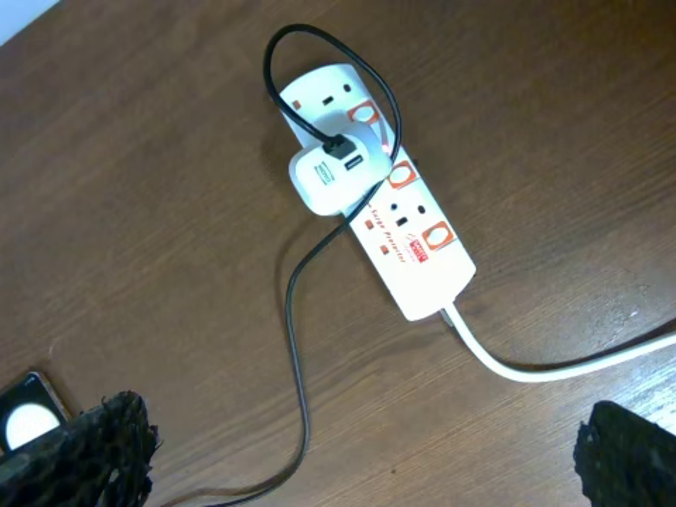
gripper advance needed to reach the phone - 23.2 centimetres.
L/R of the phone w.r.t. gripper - Left.
